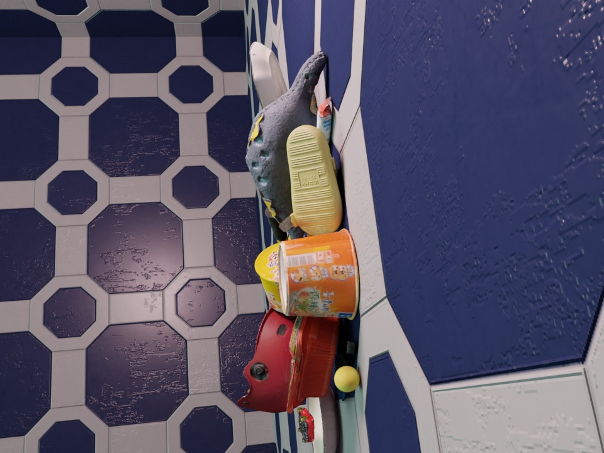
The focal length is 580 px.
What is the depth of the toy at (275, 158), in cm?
106.1
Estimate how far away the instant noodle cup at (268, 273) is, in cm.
126.7
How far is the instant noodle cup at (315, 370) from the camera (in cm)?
102.1
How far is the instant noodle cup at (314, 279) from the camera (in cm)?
94.0
